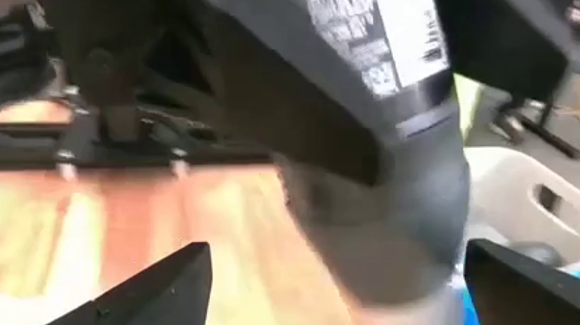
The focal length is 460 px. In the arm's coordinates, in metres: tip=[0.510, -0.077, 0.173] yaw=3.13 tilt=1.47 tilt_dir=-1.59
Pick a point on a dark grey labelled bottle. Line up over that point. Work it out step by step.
Dark grey labelled bottle: pixel (368, 24)
Spot straight below the gripper: (347, 255)
Error right in the image ≈ -0.003 m
Error up in the image ≈ -0.001 m
Image right, in the arm's axes = (cos(yaw), sin(yaw)) = (cos(3.13), sin(3.13)) = (-1.000, 0.012)
Image up, in the arm's axes = (-sin(yaw), cos(yaw)) = (-0.012, -1.000)
Move = error right × image right + error up × image up = -0.003 × (-1.000, 0.012) + (-0.001) × (-0.012, -1.000) = (0.003, 0.001) m
Goal = tip + move = (0.510, -0.077) + (0.003, 0.001) = (0.513, -0.076) m
Length of the move = √(0.003² + 0.001²) = 0.003 m
Lined up to begin with (within 0.02 m)? 0.003 < 0.02, so yes
